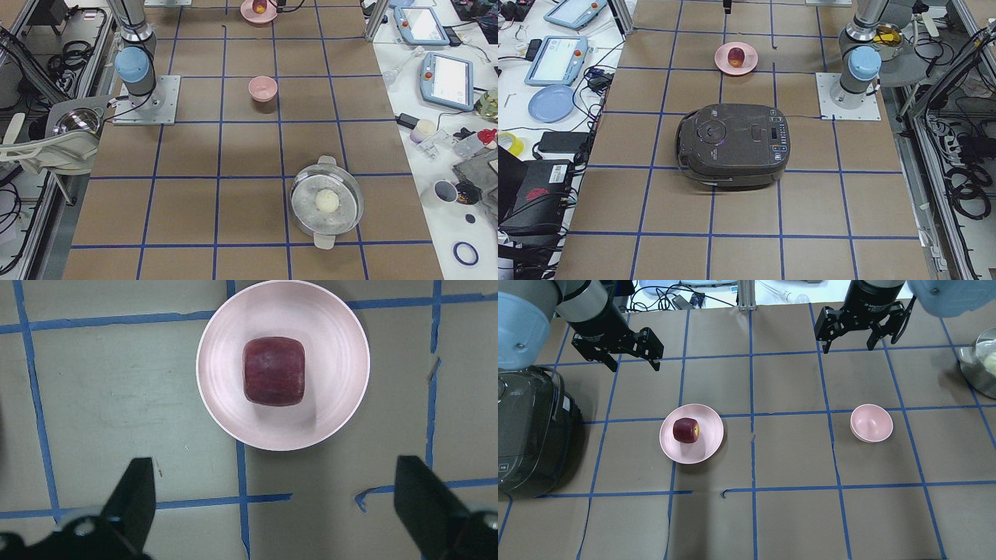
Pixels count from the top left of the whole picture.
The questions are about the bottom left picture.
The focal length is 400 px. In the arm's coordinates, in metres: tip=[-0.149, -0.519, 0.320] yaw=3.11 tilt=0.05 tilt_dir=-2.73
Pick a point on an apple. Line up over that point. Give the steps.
Apple: pixel (274, 370)
Where the gripper would land: (250, 363)
Error right in the picture ≈ 0.024 m
Error up in the picture ≈ -0.007 m
Picture right, in the arm's axes = (cos(yaw), sin(yaw)) = (cos(3.11), sin(3.11)) = (-1.000, 0.032)
Picture up, in the arm's axes = (-sin(yaw), cos(yaw)) = (-0.032, -1.000)
Move = error right * picture right + error up * picture up = 0.024 * (-1.000, 0.032) + (-0.007) * (-0.032, -1.000) = (-0.024, 0.008) m
Target = tip + move = (-0.149, -0.519) + (-0.024, 0.008) = (-0.173, -0.511) m
Distance to move = sqrt((-0.024)^2 + 0.008^2) = 0.025 m
Lined up to begin with (within 0.02 m)? 0.025 >= 0.02, so no
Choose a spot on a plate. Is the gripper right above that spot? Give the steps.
Plate: pixel (221, 401)
Where the gripper would land: (250, 363)
Error right in the picture ≈ -0.031 m
Error up in the picture ≈ -0.055 m
Picture right, in the arm's axes = (cos(yaw), sin(yaw)) = (cos(3.11), sin(3.11)) = (-1.000, 0.032)
Picture up, in the arm's axes = (-sin(yaw), cos(yaw)) = (-0.032, -1.000)
Move = error right * picture right + error up * picture up = -0.031 * (-1.000, 0.032) + (-0.055) * (-0.032, -1.000) = (0.033, 0.054) m
Target = tip + move = (-0.149, -0.519) + (0.033, 0.054) = (-0.116, -0.465) m
Distance to move = sqrt(0.033^2 + 0.054^2) = 0.063 m
Lined up (within 0.02 m)? 0.063 >= 0.02, so no
